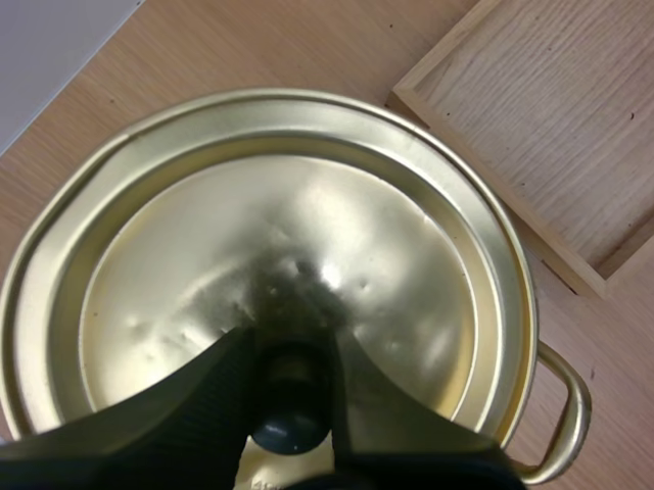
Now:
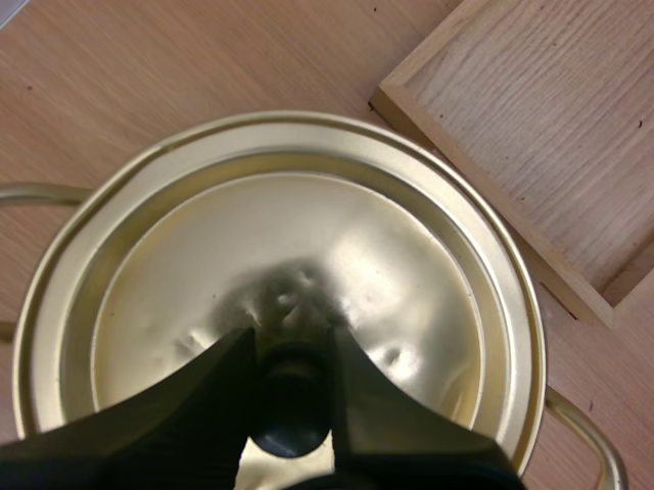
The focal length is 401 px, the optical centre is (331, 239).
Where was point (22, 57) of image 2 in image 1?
[108, 77]
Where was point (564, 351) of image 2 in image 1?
[566, 323]
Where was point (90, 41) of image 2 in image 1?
[158, 62]
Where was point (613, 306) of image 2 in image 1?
[606, 280]
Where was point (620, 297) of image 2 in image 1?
[612, 272]
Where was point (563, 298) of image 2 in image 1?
[562, 274]
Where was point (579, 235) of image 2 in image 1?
[576, 216]
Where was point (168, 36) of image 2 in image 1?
[219, 55]
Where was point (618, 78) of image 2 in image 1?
[610, 76]
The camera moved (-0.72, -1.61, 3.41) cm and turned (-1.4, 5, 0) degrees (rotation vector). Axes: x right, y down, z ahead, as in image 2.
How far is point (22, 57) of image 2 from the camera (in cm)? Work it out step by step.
Same point in image 1: (108, 77)
Lens distortion: small
Without the rotation = (108, 77) rotated by (1.4, -5, 0) degrees = (57, 56)
Disparity in x = 57 - 22 = 35 px
Pixels from centre = 57 - 331 = -274 px
Depth = (focal length × move right - pixels from centre × move ahead) / disparity = (401 × (-0.72) - (-274) × 3.41) / 35 = (-288.72 - (-934.34)) / 35 = 645.62 / 35 = 18.4 cm
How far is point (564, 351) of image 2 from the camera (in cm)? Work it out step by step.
Same point in image 1: (566, 323)
Lens distortion: small
Without the rotation = (566, 323) rotated by (1.4, -5, 0) degrees = (520, 309)
Disparity in x = 520 - 564 = -44 px
Pixels from centre = 520 - 331 = 189 px
Depth = (focal length × move right - pixels from centre × move ahead) / disparity = (401 × (-0.72) - 189 × 3.41) / (-44) = (-288.72 - 644.49) / (-44) = -933.21 / (-44) = 21.2 cm
